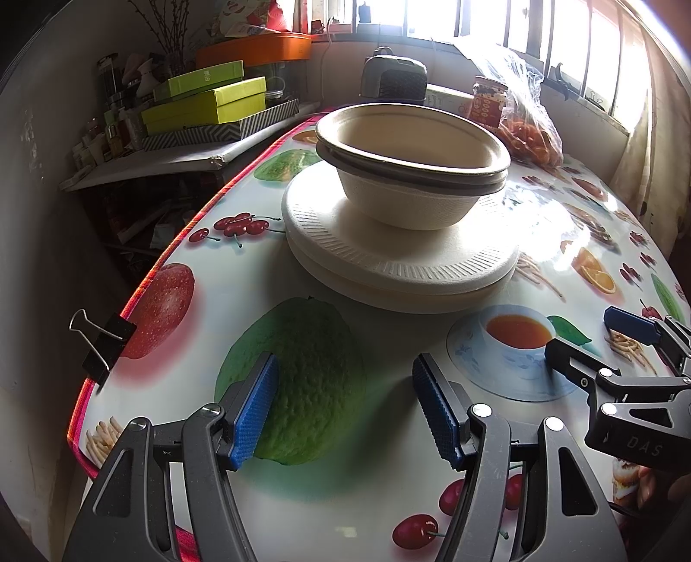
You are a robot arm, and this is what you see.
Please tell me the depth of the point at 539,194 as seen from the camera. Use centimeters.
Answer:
About 27.2 cm
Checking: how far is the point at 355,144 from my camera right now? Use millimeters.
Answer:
About 182 mm
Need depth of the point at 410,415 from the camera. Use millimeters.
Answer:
About 110 mm
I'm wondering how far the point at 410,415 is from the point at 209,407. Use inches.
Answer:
About 3.4 in
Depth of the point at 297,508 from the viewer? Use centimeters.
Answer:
About 8.1 cm
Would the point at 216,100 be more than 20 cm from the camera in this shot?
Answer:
Yep
